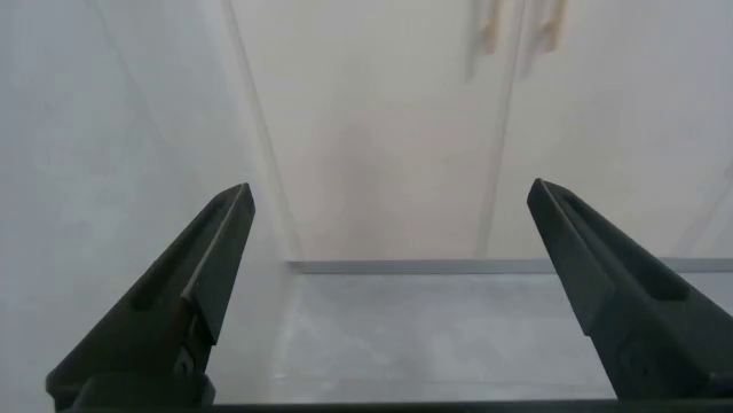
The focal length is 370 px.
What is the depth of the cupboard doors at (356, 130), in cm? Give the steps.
Real span ≈ 40.0 cm
Edge pixels: (267, 130), (502, 130)
Apparent span = 502 − 267 = 235 px
Depth = focal length × real span / apparent span = 370 × 40.0 / 235 = 63.0 cm
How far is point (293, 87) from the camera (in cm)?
58.9
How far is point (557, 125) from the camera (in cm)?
60.8
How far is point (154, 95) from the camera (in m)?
0.429
